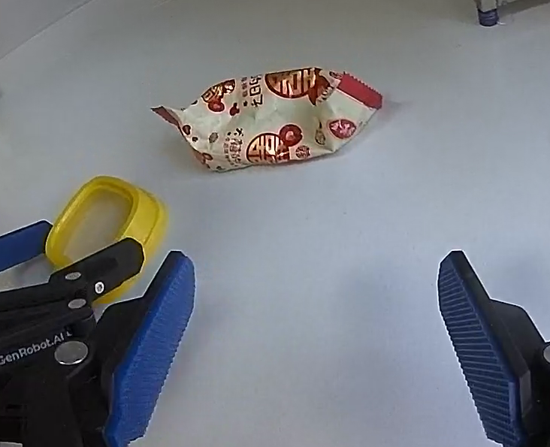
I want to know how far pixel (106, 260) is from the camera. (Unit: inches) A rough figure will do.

Around 8 in.

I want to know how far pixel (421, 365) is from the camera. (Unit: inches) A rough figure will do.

Around 6 in.

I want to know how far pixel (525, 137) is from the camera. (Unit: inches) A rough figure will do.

Around 7 in.

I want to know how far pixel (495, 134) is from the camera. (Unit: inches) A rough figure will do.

Around 7 in.

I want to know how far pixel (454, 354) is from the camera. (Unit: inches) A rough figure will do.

Around 6 in.

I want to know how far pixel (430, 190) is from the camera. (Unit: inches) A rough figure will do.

Around 7 in.

